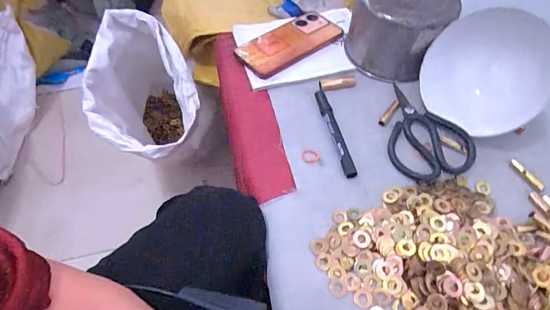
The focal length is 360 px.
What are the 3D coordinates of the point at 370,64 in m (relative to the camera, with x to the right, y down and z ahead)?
(0.133, -0.125, 0.497)

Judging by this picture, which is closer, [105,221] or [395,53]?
[395,53]

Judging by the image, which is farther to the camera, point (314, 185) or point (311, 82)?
point (311, 82)

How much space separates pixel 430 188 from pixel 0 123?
976mm

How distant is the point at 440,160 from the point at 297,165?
16.2 centimetres

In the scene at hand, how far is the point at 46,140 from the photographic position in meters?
0.934

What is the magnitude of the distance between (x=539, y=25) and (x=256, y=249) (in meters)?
0.396

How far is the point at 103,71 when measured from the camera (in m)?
0.660

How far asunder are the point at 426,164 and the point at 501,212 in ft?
0.292

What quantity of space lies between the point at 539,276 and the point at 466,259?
64mm

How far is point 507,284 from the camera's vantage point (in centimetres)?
31.1

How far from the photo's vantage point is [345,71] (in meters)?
0.506

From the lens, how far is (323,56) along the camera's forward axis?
521 millimetres

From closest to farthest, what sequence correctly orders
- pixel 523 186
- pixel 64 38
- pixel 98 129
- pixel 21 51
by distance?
pixel 523 186 → pixel 98 129 → pixel 21 51 → pixel 64 38

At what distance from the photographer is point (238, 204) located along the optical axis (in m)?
0.378

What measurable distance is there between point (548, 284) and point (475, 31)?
0.277 m

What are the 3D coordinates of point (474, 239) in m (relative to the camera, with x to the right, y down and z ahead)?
(0.184, 0.077, 0.328)

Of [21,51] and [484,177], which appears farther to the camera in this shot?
[21,51]

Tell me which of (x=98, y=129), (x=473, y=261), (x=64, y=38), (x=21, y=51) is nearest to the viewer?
(x=473, y=261)

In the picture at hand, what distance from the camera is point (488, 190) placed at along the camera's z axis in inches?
15.52

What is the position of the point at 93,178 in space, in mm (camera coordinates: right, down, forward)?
(-475, 62, 955)

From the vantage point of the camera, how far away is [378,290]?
334 mm

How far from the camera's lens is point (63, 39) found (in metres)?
1.048
